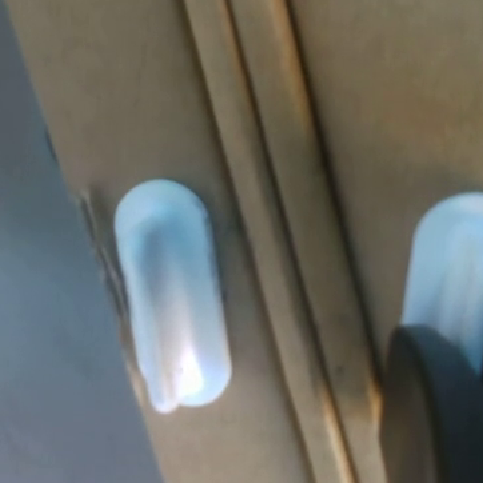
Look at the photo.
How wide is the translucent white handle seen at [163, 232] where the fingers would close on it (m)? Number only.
0.015
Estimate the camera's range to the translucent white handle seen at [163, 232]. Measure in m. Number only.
0.122
